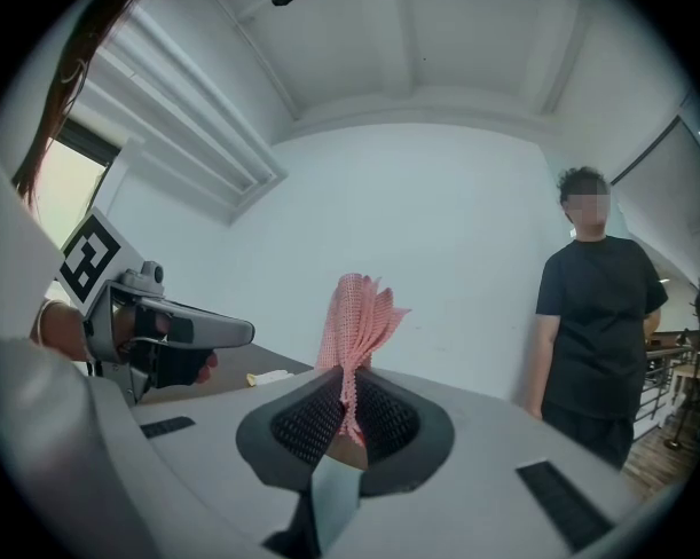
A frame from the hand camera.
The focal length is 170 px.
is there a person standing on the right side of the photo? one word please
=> yes
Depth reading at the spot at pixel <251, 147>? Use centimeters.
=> 100.7 centimetres
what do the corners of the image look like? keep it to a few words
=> dark, from the fisheye lens
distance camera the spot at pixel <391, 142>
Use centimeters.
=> 113.9 centimetres
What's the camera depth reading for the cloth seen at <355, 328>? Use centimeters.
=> 11.6 centimetres
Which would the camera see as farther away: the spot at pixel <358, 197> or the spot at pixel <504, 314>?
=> the spot at pixel <358, 197>
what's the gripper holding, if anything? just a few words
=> a pink and white cloth
